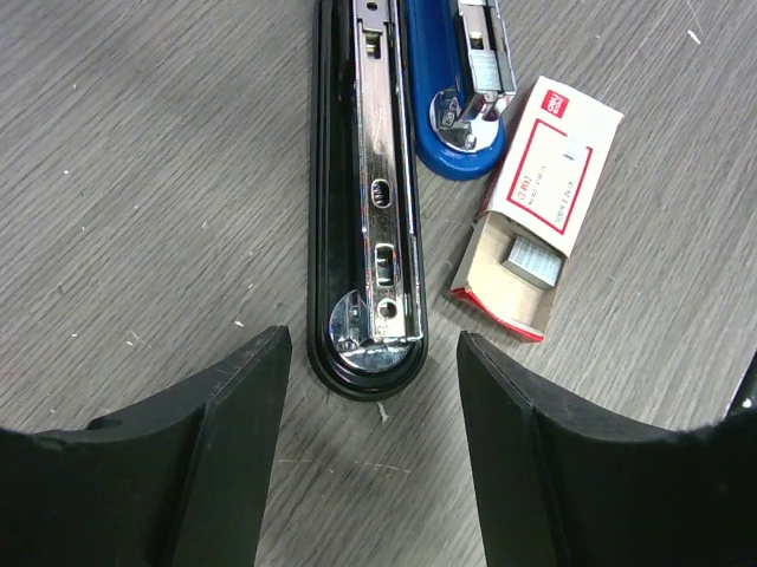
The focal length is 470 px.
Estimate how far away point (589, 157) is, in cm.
18.3
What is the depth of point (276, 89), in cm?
17.7
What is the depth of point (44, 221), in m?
0.152
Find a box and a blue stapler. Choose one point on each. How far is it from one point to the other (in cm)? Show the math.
Box: at (535, 207), depth: about 17.1 cm
Blue stapler: at (461, 65), depth: about 16.0 cm
Offset in the image plane: about 5.6 cm
Depth offset = 17.1 - 16.0 = 1.1 cm
Total distance = sqrt(offset in the image plane^2 + depth offset^2) = sqrt(5.6^2 + 1.1^2) = 5.7 cm
